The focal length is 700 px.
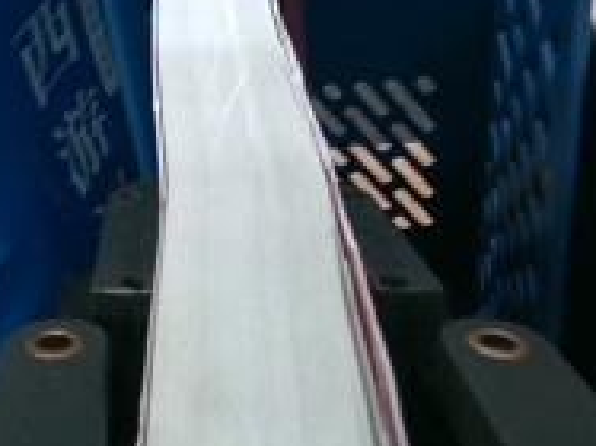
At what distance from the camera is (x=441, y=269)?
13.21 inches

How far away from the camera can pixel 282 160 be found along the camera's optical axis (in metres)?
0.092

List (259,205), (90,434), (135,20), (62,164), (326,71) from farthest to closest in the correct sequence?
1. (326,71)
2. (62,164)
3. (135,20)
4. (259,205)
5. (90,434)

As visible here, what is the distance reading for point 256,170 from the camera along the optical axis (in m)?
0.091

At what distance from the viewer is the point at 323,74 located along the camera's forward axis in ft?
0.833

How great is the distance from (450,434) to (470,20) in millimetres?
185

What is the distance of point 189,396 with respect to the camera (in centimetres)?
6.8

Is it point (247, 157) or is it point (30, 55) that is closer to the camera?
point (247, 157)

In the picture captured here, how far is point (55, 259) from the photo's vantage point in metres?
0.179

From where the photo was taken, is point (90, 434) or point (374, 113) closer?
point (90, 434)

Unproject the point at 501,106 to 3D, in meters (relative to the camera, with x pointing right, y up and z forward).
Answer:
(0.058, 0.034, 0.214)

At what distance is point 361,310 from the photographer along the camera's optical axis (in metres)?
0.077

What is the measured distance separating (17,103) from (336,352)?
114mm

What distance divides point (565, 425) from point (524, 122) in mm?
126

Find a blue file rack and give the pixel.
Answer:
[543,46]

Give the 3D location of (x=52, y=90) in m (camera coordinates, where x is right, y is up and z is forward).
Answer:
(-0.063, 0.034, 0.169)

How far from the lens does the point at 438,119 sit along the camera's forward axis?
26.6 cm

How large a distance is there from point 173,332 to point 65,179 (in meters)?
0.120
